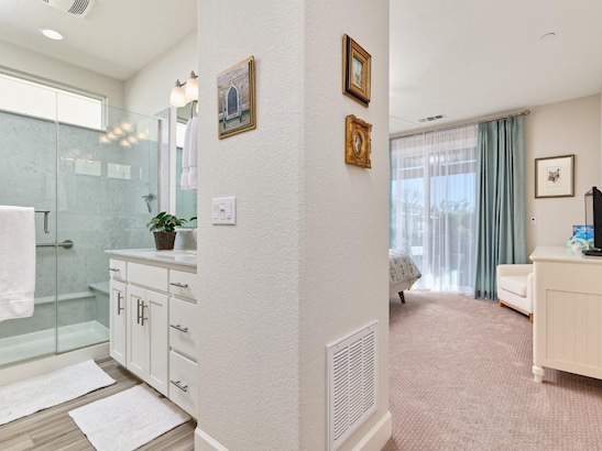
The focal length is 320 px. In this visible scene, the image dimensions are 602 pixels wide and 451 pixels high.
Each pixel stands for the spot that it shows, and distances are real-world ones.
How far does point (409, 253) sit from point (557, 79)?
301 cm

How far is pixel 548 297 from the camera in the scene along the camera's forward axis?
2122 millimetres

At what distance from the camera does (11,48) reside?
2927mm

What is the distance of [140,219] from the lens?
3043mm

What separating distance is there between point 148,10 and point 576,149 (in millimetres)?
5015

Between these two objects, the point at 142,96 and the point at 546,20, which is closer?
the point at 546,20

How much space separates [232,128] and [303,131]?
0.37 m

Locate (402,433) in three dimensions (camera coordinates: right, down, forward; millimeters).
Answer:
(512, 1056, 1624)

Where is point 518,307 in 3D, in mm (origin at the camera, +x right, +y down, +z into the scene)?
(2489, 936, 3675)

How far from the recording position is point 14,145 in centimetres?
268

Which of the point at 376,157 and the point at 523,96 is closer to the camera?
the point at 376,157

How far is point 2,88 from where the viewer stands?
2.90 meters

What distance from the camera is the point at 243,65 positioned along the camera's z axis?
1.24 m

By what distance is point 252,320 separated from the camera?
48.3 inches

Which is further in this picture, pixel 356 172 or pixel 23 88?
pixel 23 88

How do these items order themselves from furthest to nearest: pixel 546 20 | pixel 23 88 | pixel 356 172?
pixel 23 88 > pixel 546 20 > pixel 356 172

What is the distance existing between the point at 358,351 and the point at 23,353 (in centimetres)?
262

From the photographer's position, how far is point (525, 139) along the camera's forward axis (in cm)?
445

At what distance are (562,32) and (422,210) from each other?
119 inches

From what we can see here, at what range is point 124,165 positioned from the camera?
10.0 ft

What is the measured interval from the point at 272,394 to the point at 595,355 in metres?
2.10

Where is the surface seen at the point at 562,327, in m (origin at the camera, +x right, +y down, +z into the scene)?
(1.70, 0.66, 2.09)

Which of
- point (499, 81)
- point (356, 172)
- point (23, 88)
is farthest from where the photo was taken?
point (499, 81)
